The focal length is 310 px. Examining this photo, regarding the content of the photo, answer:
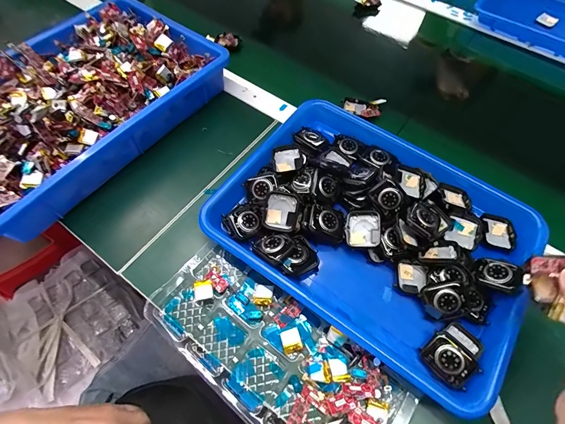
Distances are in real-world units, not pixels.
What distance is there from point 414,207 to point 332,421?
0.738 ft

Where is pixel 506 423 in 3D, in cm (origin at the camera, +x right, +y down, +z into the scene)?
(20.6, 19.5, 28.6)

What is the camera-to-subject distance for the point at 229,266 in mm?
347

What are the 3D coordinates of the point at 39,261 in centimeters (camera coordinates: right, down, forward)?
(-87.9, 18.0, 112.6)

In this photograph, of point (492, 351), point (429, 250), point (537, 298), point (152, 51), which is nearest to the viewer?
point (537, 298)

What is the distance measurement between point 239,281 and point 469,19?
687 mm

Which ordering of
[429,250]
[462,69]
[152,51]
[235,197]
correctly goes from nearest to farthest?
[429,250]
[235,197]
[152,51]
[462,69]

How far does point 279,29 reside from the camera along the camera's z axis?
4.528ft

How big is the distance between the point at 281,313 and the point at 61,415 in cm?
26.1

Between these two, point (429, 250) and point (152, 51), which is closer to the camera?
point (429, 250)

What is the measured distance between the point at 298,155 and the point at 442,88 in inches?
40.30

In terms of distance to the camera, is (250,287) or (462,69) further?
(462,69)

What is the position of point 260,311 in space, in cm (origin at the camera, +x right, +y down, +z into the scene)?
(-2.3, 10.5, 32.6)

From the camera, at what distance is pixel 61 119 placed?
0.392 m

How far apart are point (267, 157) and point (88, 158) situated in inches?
8.12

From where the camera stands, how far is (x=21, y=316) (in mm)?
803

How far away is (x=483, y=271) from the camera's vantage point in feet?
1.078

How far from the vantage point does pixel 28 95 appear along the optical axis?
1.402 ft

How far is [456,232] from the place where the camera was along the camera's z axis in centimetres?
34.8

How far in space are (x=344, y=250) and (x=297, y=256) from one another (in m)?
0.061

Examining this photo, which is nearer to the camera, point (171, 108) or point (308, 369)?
point (308, 369)

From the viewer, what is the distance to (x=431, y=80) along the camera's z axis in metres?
1.167

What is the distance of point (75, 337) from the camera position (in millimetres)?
808
